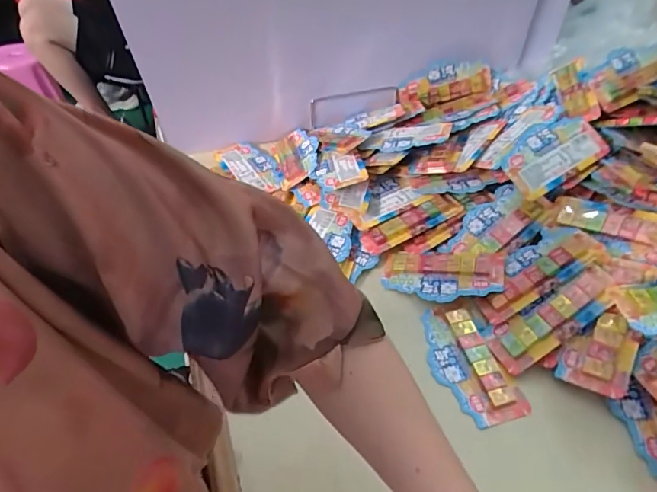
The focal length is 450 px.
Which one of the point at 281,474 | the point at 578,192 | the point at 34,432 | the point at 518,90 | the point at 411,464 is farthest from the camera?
the point at 518,90

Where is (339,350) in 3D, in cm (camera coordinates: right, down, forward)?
(0.6, 5.9, 25.7)

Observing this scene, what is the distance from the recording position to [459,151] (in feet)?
2.125

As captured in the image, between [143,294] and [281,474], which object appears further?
[281,474]

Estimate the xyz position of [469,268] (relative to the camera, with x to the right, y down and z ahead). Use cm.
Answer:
(17.1, 2.7, 54.9)

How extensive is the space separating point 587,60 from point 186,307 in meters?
0.737

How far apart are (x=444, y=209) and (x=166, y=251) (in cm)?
46.9

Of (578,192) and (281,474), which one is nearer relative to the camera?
(281,474)

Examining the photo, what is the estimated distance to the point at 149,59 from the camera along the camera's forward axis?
0.865m

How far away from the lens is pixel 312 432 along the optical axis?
0.479 meters

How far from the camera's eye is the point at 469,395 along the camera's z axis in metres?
0.476

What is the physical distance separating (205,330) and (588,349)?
1.333 ft

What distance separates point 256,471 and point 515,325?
32.0 centimetres

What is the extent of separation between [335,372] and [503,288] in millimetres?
339

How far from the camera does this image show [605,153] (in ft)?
1.838

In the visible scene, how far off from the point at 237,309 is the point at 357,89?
0.566 metres

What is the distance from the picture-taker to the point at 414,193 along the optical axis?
635 mm

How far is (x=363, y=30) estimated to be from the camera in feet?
1.612

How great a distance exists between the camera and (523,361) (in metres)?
0.480

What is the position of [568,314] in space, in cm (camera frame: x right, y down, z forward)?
(25.1, 7.1, 47.4)

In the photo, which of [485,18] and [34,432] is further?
[485,18]

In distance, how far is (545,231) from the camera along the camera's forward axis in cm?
55.6

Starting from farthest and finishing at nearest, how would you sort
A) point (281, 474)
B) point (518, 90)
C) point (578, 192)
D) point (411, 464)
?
point (518, 90) → point (578, 192) → point (281, 474) → point (411, 464)
